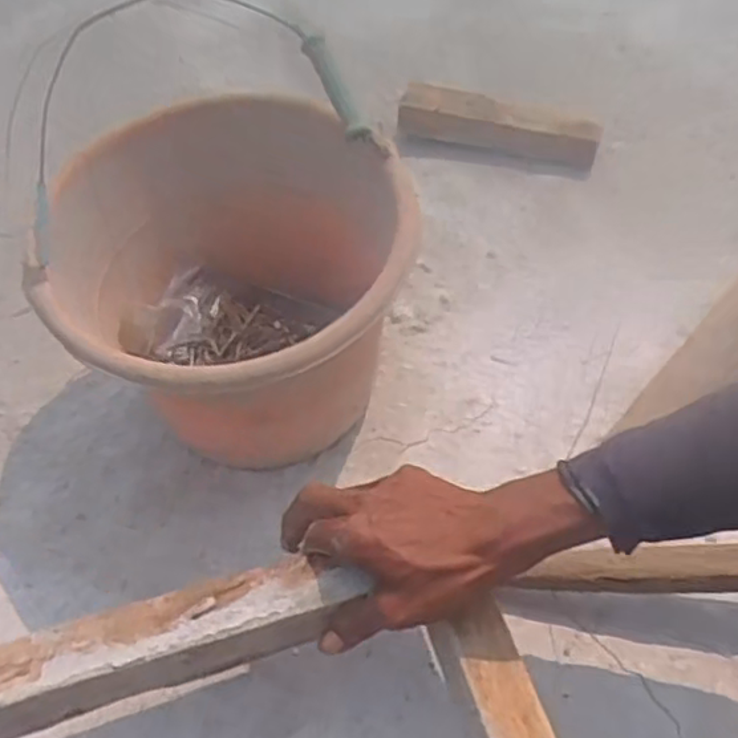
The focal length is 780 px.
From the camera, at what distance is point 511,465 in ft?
2.037

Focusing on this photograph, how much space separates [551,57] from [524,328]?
1.927 feet

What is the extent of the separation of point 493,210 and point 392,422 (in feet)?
0.910

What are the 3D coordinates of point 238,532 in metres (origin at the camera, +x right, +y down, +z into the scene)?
(-0.101, 0.127, 0.608)

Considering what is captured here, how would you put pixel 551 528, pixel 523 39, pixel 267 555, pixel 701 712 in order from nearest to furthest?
pixel 551 528 < pixel 701 712 < pixel 267 555 < pixel 523 39

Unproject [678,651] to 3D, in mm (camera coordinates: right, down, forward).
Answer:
(214, 194, 531)

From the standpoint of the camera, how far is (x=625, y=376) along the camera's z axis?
67.5 centimetres

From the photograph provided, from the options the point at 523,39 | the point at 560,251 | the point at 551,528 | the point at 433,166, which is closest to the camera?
the point at 551,528

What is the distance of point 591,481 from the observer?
1.319 feet

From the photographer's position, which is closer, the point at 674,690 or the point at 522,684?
the point at 522,684

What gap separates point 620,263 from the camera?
76.4 centimetres

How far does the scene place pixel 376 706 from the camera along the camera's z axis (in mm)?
509

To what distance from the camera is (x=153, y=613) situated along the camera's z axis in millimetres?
450

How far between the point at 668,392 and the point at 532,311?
15.1 centimetres

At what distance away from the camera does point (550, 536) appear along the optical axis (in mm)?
403

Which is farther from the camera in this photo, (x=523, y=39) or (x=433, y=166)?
(x=523, y=39)

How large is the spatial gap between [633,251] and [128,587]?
1.836ft

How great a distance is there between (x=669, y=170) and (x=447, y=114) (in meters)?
0.251

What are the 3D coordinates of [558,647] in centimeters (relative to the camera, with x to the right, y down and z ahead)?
(13.1, 19.2, 53.6)

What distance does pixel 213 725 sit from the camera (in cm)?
51.1

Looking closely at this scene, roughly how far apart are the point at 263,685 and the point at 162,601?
0.363ft

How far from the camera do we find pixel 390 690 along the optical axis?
51.1 cm

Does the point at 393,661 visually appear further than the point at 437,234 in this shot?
No
